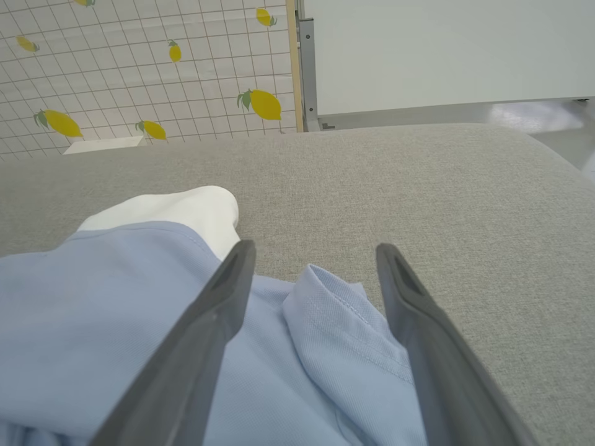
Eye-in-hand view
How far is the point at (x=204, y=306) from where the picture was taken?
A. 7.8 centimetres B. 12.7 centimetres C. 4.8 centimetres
A
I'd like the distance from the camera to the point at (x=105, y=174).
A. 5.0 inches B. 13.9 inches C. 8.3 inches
B
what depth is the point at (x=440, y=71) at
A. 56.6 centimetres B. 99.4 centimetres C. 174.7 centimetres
B
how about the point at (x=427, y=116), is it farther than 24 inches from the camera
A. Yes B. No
A
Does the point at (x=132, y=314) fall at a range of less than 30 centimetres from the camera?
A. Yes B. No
A
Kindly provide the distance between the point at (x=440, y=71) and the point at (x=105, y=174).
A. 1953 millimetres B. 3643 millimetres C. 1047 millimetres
C
